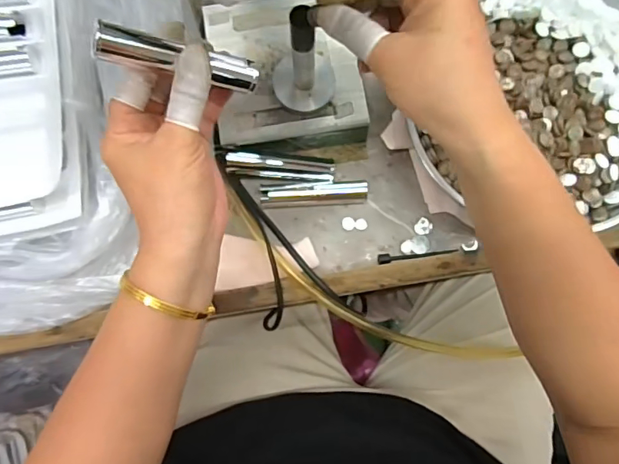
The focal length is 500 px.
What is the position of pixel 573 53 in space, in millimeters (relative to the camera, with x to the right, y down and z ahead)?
(228, -154, 428)

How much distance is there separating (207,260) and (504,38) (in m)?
0.322

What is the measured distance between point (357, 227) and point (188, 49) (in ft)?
0.727

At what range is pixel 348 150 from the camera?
44.8 cm

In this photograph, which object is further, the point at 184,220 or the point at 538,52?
the point at 538,52

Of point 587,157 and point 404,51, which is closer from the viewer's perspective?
point 404,51

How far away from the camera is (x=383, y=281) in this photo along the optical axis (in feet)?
1.335

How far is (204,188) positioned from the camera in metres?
0.288

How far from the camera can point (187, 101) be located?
27.5 centimetres

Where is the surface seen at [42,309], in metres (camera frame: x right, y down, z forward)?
(-0.206, 0.060, 0.383)

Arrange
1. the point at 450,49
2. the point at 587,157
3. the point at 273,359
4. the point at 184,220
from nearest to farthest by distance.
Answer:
1. the point at 450,49
2. the point at 184,220
3. the point at 587,157
4. the point at 273,359

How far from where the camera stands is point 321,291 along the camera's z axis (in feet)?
1.320

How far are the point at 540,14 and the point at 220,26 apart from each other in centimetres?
27.7

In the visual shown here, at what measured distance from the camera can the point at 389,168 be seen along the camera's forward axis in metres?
0.443

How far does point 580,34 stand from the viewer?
426 millimetres

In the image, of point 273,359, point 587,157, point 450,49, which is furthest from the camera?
point 273,359

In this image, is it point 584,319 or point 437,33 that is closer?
point 437,33

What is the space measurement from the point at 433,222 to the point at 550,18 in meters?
0.203

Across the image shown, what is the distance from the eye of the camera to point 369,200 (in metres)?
0.440

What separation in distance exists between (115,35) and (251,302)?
225mm

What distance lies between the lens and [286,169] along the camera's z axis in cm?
43.1

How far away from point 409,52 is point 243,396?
0.357 m

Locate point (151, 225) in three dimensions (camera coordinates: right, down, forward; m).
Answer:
(-0.089, -0.004, 0.281)
